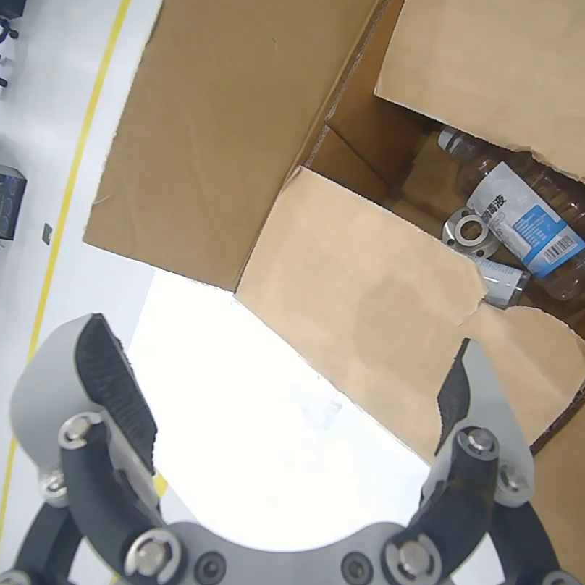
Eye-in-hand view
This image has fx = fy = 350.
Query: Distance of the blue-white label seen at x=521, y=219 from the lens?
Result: 273mm, roughly.
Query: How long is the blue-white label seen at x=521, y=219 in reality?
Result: Maybe 92mm.
